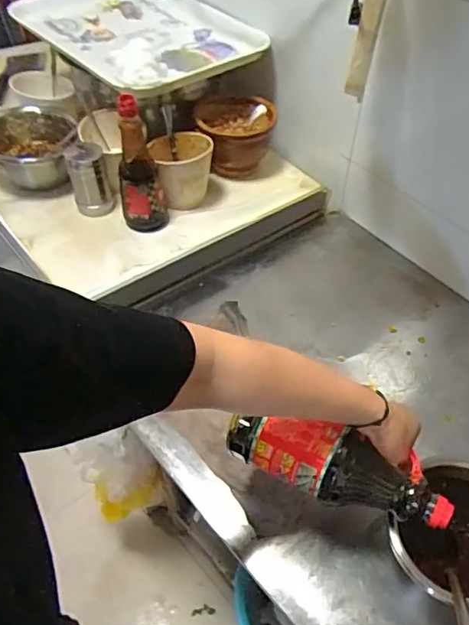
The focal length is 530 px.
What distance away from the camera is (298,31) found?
96.8 centimetres

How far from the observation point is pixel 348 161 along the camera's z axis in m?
0.996

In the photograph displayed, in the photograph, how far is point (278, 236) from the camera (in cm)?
99.4

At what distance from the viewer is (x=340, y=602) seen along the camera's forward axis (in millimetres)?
579

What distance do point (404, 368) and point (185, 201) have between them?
18.51 inches

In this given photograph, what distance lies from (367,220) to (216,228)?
30.1cm

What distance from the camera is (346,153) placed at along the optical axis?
0.993 m

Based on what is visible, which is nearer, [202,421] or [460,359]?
[202,421]

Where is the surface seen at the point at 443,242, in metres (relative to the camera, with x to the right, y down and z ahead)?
(0.371, -0.122, 0.921)

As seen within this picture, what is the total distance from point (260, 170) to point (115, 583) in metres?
1.036

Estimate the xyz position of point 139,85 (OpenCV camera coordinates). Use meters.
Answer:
(-0.140, -0.340, 0.844)

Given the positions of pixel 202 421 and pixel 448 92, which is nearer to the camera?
pixel 202 421

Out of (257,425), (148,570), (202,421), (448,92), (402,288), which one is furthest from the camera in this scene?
(148,570)

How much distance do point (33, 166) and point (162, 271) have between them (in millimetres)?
297

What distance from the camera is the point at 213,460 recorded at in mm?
696

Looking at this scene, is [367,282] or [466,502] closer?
[466,502]

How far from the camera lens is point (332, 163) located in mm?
1020

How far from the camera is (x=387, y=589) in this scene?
0.587 meters

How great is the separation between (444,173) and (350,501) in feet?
1.940

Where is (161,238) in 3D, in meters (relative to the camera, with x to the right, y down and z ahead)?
(-0.117, -0.119, 0.889)

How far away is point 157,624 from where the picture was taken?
48.90 inches

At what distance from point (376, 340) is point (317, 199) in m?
0.320

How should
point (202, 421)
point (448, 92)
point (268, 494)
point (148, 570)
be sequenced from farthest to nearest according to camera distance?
point (148, 570) → point (448, 92) → point (202, 421) → point (268, 494)
